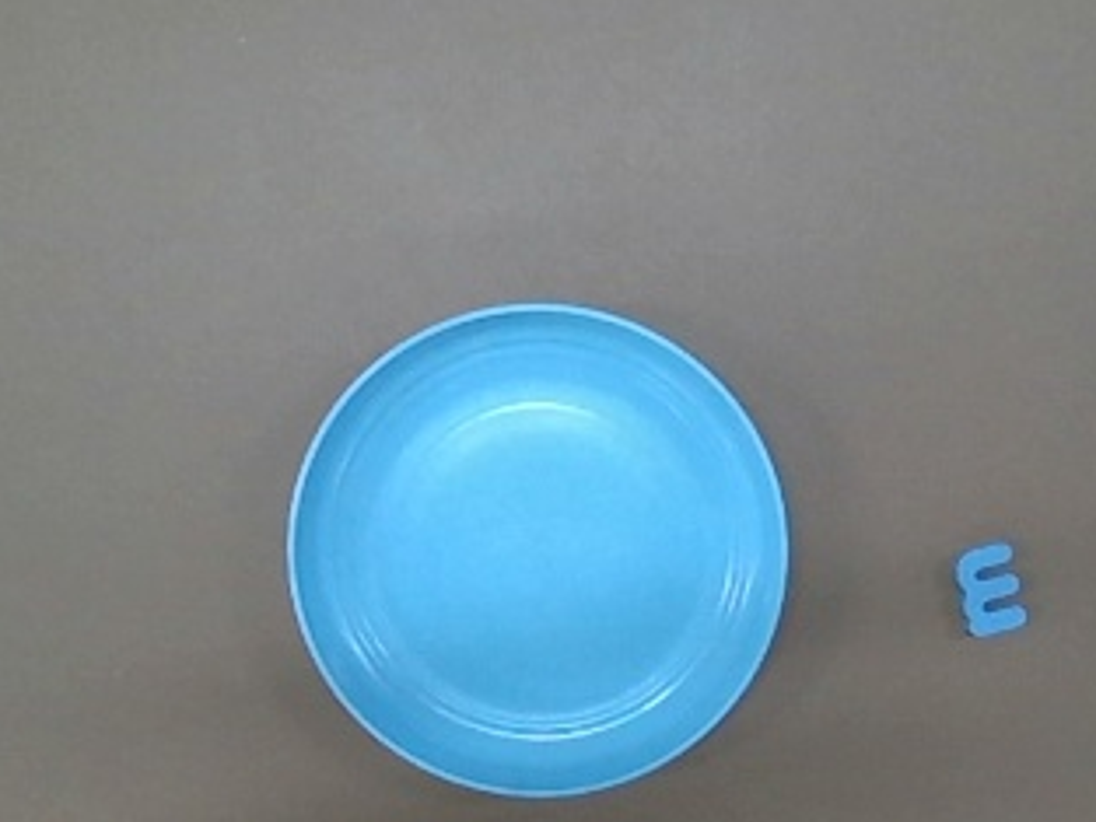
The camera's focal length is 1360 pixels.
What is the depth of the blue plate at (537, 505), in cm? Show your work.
Real size ≈ 19.5 cm
Opposite edges: (292, 550), (786, 550)
Apparent size = 786 - 292 = 494 px
Distance = focal length * real size / apparent size = 1360 * 19.5 / 494 = 53.7 cm
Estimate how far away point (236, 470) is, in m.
0.557
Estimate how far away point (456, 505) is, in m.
0.552
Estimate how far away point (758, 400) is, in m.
0.555
